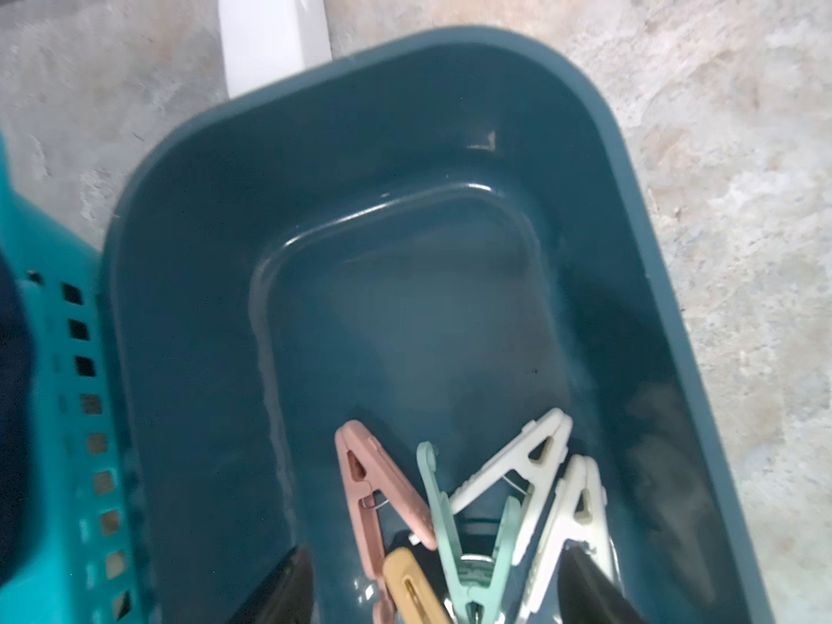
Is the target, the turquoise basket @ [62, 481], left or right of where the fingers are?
left
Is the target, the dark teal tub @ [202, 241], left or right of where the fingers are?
left
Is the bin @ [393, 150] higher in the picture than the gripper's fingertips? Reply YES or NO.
YES
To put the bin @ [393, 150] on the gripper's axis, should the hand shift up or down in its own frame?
up
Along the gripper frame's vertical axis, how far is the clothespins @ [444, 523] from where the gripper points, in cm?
4 centimetres down
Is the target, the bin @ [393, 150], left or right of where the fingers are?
left
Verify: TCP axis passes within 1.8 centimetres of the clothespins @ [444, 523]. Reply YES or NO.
NO
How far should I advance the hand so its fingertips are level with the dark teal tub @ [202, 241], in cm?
9 centimetres
